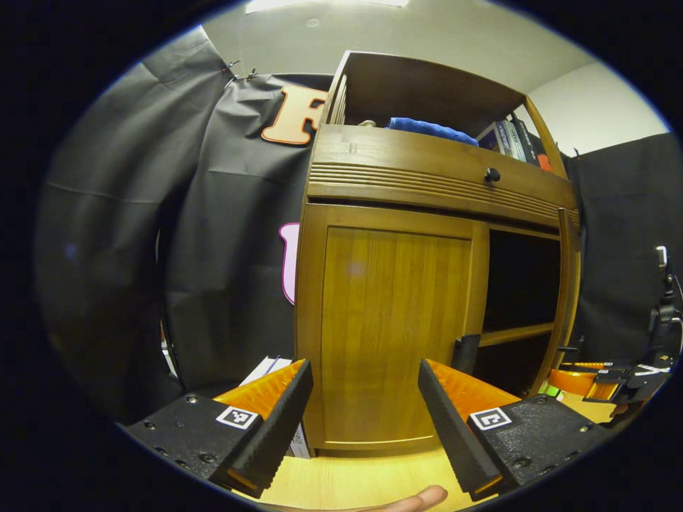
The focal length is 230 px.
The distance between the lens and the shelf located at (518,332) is 12 in.
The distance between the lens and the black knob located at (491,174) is 11 in.
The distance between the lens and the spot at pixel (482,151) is 12 in.
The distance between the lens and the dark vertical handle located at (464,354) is 10 in.
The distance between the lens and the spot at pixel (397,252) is 11 in.
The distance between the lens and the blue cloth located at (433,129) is 12 in.
